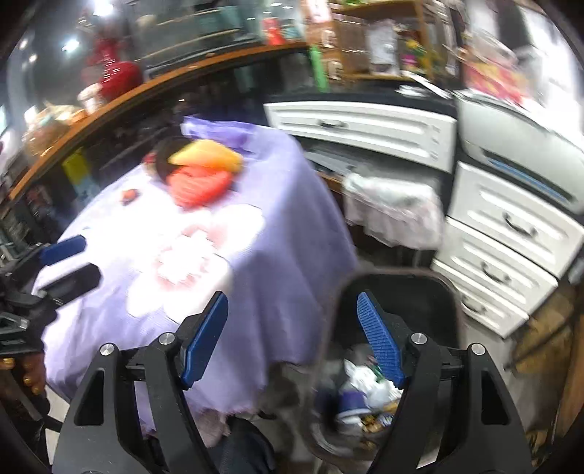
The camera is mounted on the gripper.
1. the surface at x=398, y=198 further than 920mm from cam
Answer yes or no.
No
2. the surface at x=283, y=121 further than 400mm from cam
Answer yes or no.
Yes
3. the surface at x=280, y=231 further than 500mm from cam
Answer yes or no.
No
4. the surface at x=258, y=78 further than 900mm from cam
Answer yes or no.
Yes
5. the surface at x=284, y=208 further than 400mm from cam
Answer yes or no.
No
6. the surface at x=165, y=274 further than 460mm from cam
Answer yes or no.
No
